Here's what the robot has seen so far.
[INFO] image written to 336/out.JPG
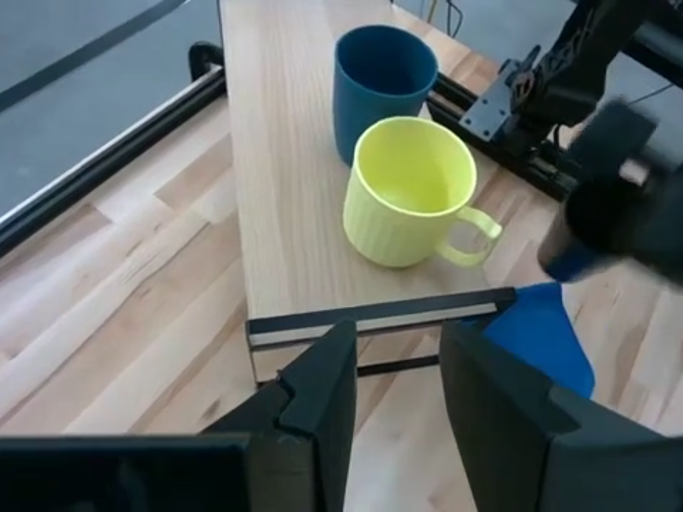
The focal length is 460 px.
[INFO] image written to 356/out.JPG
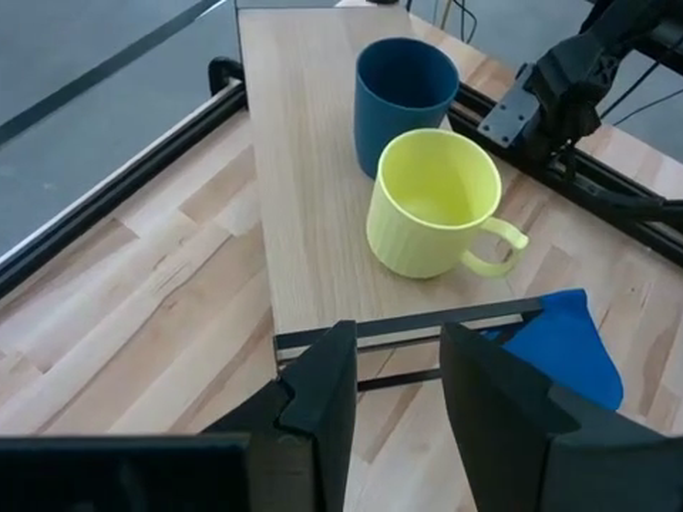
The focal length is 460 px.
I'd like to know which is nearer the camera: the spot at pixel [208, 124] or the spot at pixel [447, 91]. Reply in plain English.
the spot at pixel [447, 91]
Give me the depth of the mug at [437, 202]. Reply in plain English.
376mm, roughly.
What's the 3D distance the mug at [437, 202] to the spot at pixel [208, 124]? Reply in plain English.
Estimated: 377mm.
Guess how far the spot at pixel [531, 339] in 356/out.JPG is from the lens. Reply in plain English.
Roughly 510mm from the viewpoint.
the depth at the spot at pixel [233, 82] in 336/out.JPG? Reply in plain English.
Estimated at 459mm.
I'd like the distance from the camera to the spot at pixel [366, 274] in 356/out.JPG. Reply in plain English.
378mm from the camera.
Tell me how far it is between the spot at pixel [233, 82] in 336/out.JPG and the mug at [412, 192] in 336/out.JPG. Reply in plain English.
roughly 220mm
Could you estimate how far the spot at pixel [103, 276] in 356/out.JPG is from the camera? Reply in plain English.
Maybe 514mm.
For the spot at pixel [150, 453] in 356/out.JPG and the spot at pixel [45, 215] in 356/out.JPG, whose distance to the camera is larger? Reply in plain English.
The spot at pixel [45, 215] in 356/out.JPG is further.
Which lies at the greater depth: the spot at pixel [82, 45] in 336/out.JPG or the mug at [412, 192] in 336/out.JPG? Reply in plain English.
Farther: the spot at pixel [82, 45] in 336/out.JPG
